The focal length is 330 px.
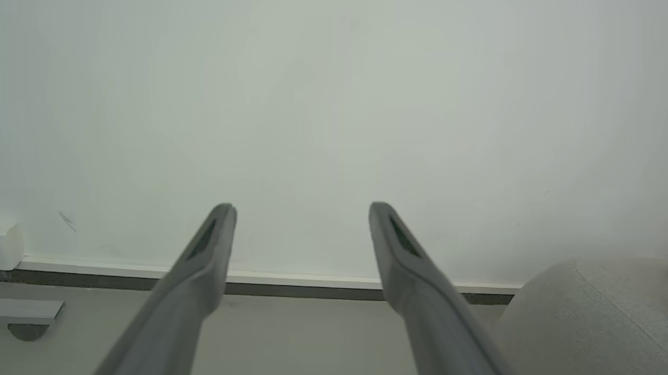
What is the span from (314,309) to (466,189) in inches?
17.66

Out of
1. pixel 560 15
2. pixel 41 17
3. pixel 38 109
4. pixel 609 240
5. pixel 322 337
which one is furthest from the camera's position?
pixel 609 240

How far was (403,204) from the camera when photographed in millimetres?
752

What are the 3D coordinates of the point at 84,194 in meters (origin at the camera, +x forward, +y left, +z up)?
(0.595, 0.491, -0.014)

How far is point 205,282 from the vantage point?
0.079 m

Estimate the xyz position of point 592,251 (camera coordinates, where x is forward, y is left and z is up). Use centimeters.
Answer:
(94.4, -69.0, -17.2)

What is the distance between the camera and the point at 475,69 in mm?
639

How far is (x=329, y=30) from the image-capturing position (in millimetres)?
558

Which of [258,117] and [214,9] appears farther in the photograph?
[258,117]

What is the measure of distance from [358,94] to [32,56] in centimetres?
55.7

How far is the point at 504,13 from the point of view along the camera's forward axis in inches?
23.73

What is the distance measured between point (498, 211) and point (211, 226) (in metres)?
0.832

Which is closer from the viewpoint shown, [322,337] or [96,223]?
[96,223]

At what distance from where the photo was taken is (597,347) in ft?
1.658

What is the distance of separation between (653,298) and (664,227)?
0.605 meters

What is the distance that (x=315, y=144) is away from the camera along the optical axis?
64.5 centimetres

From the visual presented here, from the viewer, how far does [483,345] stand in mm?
64

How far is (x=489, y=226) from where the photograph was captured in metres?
0.831

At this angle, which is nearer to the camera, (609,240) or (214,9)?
(214,9)

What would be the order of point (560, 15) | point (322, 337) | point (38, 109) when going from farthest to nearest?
point (322, 337), point (560, 15), point (38, 109)

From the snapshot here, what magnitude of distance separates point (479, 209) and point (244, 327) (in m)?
0.595

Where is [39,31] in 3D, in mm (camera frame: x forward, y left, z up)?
(463, 467, 251)

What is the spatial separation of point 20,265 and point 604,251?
56.30 inches
